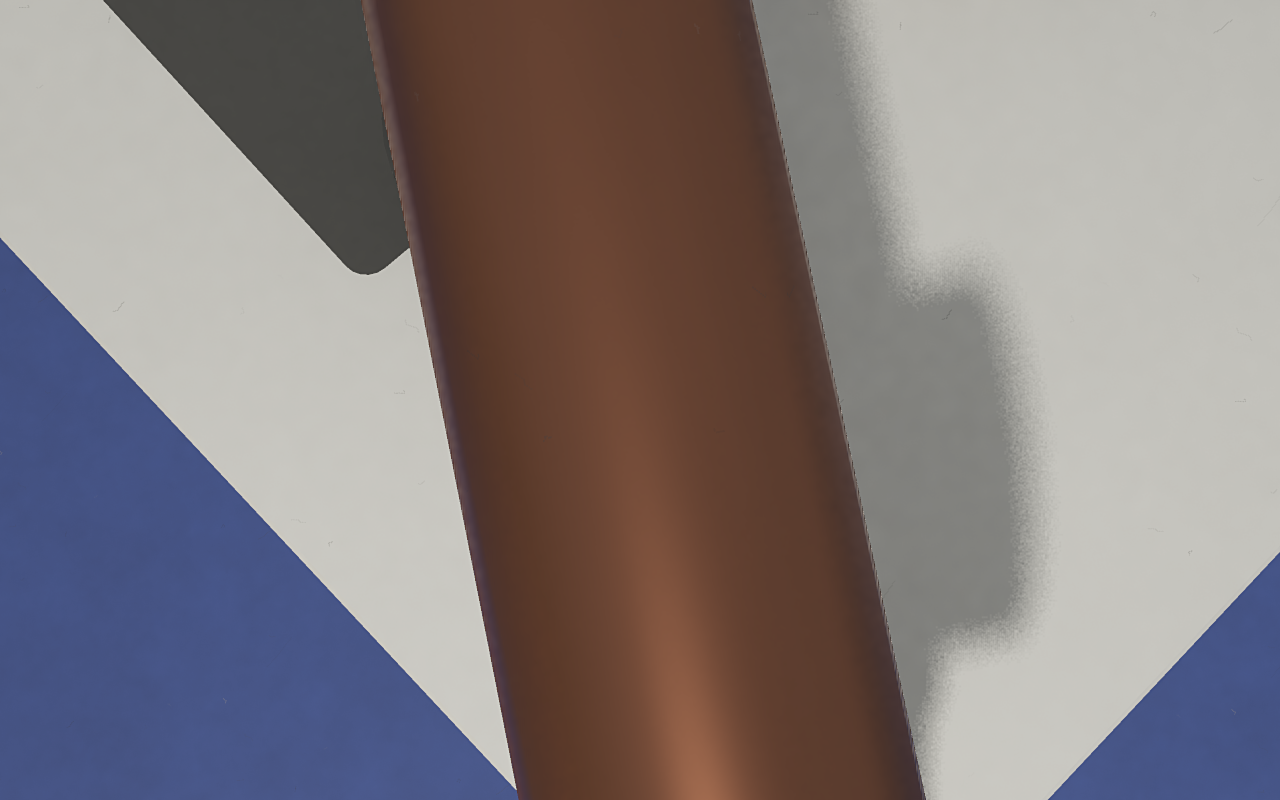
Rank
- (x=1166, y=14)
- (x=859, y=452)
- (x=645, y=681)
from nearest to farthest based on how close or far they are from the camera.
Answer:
(x=645, y=681)
(x=859, y=452)
(x=1166, y=14)

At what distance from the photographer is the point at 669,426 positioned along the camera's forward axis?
11.59 inches

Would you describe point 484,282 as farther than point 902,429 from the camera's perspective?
No

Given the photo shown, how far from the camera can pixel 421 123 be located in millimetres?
314

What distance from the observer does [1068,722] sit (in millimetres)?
668

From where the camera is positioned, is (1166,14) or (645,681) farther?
(1166,14)

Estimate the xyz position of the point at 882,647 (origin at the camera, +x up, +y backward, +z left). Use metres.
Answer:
(-0.046, -0.312, -0.045)

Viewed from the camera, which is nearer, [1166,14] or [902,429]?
[902,429]

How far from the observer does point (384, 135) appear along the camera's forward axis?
0.697 meters

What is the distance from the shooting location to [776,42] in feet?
2.435

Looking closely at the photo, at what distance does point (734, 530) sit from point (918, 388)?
0.422 meters

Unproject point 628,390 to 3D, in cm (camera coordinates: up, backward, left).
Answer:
(0.2, -29.5, 0.2)

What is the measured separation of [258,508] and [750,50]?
1.401 ft

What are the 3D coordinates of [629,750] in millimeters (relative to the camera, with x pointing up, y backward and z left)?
(-62, -293, 2)

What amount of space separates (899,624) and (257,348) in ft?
0.961

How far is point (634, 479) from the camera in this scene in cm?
29.3

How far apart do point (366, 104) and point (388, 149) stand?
0.165ft

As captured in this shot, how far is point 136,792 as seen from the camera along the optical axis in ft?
4.877

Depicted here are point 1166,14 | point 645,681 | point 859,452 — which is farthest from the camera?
point 1166,14

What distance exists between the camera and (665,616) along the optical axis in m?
0.291

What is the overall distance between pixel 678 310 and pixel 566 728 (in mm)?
78

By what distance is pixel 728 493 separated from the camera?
0.294 m

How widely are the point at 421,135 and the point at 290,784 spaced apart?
4.157 ft
